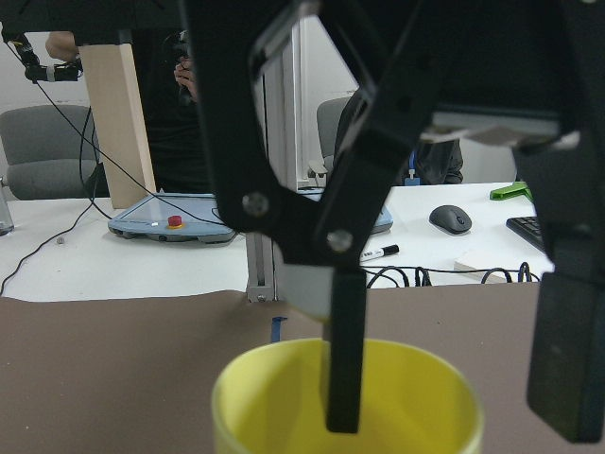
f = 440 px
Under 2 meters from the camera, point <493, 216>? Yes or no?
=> Yes.
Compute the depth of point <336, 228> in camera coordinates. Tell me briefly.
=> Point <336, 228> has a depth from the camera of 9.8 centimeters.
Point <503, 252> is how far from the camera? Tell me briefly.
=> Relative to the camera, point <503, 252> sits at a depth of 89.4 centimeters.
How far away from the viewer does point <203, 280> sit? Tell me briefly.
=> Looking through the camera, point <203, 280> is about 81.4 centimeters away.
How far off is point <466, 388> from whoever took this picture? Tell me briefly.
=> The distance from the camera to point <466, 388> is 12.6 centimeters.
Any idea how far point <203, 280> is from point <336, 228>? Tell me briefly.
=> The 3D distance between point <203, 280> and point <336, 228> comes to 74.7 centimeters.
